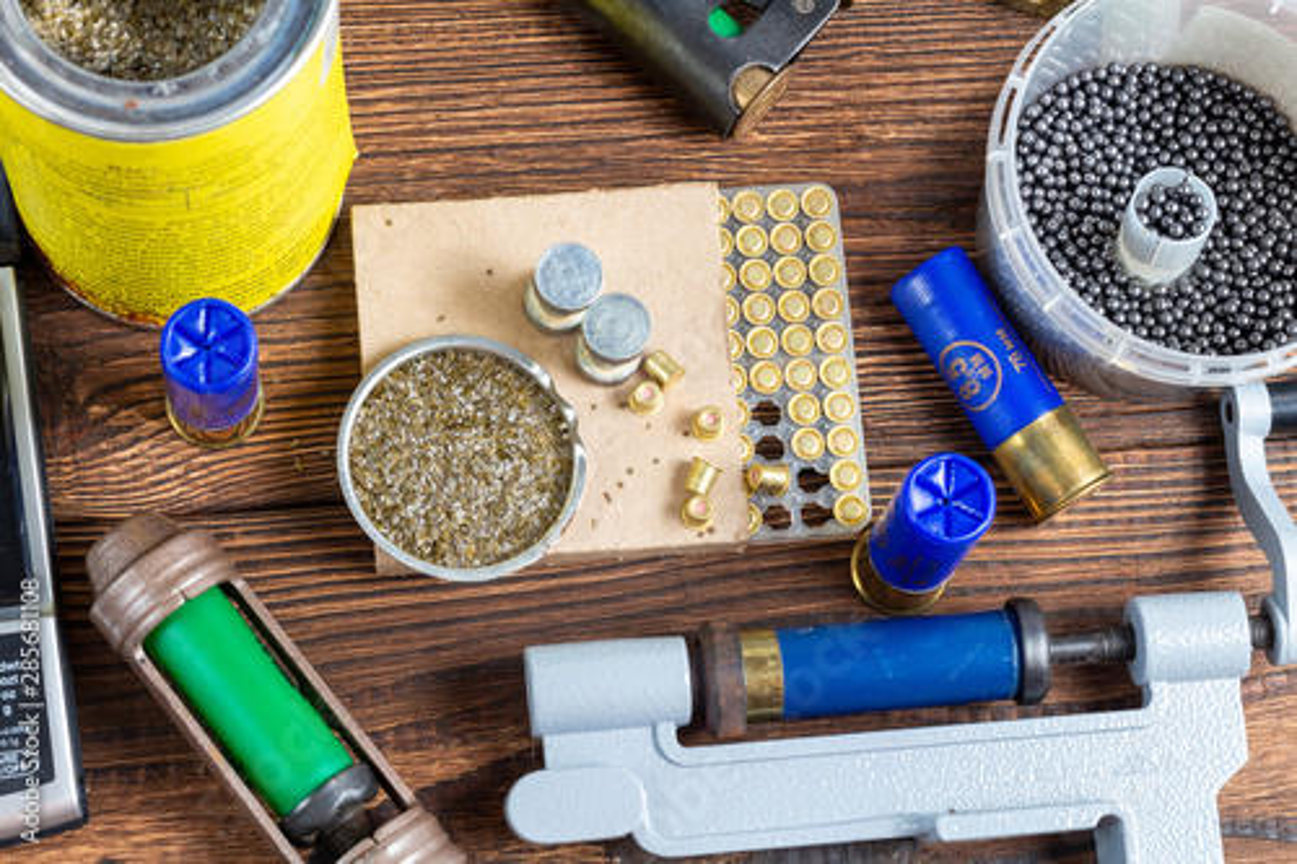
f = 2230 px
### how far the plastic primer tray at (x=795, y=359) from the metal bowl at (x=517, y=364)
(Unit: inches)
It's about 2.3 inches.

### how far between the spot at (x=1038, y=271) and the spot at (x=566, y=496)
(Unit: inches)
Just about 4.2 inches.

### depth from camera for the metal bowl
(Unit: inches)
17.6 inches, roughly.

### Is the plastic primer tray more distant from the camera than 10 inches?
yes

